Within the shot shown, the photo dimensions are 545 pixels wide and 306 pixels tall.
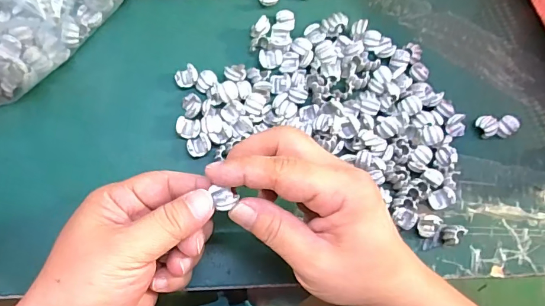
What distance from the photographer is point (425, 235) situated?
0.315 m

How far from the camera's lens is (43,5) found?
0.282 metres

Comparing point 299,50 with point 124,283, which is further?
point 299,50

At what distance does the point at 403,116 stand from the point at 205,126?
0.150 m

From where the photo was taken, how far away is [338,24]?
34.4 cm

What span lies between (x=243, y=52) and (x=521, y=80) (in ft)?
0.751

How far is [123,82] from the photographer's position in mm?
303

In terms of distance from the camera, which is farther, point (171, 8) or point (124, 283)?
point (171, 8)

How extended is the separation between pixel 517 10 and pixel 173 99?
0.976 feet

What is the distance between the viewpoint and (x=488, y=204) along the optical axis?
1.096ft

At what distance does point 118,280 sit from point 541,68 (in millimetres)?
374

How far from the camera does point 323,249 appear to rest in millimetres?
209

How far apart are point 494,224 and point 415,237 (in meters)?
0.065

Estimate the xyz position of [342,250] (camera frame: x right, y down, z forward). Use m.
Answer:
(0.034, 0.049, 0.206)

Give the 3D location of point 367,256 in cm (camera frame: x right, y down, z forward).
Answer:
(4.6, 5.2, 20.8)

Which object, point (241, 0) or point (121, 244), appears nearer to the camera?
point (121, 244)

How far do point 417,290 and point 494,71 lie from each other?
22.5 centimetres

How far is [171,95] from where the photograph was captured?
1.007 feet

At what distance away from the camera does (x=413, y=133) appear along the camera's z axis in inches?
12.97

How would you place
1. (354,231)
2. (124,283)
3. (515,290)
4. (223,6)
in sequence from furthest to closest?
1. (515,290)
2. (223,6)
3. (354,231)
4. (124,283)

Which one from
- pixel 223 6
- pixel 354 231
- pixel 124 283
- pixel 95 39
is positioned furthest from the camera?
pixel 223 6

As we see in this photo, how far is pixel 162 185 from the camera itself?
222 mm

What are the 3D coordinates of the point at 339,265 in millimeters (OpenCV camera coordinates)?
(32, 57, 206)
